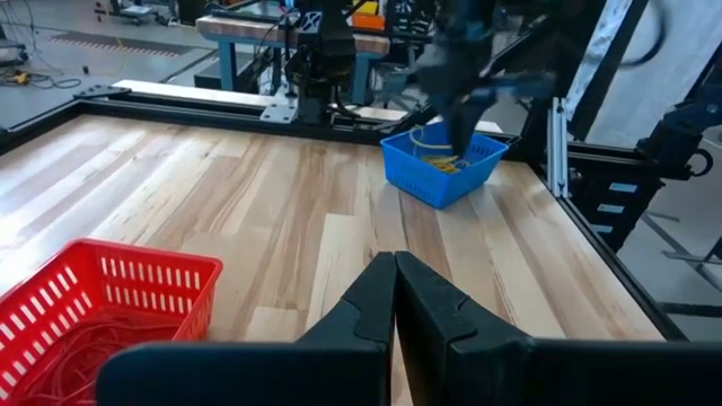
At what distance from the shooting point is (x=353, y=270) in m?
0.352

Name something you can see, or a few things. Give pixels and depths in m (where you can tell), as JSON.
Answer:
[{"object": "red basket", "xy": [107, 296], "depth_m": 0.275}, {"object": "wooden tabletop", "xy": [282, 203], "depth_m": 0.430}, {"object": "blue basket", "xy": [442, 167]}]

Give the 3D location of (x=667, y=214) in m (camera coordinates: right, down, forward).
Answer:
(1.894, 0.055, 2.251)

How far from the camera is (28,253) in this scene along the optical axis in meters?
0.322

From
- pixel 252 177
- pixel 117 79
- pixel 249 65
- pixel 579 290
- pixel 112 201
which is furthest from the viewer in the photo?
pixel 117 79

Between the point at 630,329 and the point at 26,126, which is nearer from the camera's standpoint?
the point at 630,329

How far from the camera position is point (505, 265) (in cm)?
38.1

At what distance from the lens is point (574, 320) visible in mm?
327

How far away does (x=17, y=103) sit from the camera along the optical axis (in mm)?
2530

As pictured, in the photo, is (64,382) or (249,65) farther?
(249,65)

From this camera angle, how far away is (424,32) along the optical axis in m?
1.758

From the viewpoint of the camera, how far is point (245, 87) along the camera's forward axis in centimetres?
181.2

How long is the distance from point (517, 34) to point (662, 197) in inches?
103.64

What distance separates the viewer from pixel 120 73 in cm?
324.1

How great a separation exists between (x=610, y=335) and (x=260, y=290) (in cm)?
31.0

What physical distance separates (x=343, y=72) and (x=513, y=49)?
248 mm

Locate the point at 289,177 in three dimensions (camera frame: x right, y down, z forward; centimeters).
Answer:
(-9.8, -3.7, 48.2)

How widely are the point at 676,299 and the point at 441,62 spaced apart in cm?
190.0
